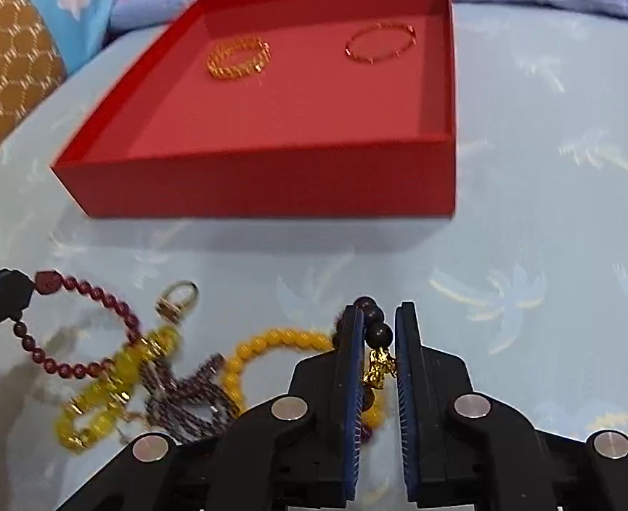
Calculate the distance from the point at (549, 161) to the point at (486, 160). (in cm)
I get 3.6 cm.
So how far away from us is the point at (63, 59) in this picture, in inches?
Around 17.5 in.
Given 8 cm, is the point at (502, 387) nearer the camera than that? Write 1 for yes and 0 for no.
0
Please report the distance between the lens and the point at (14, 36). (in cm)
Estimated at 37.2 cm.
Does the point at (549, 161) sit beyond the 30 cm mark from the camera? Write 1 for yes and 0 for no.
0
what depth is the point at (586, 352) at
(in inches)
It's 6.2 in away.
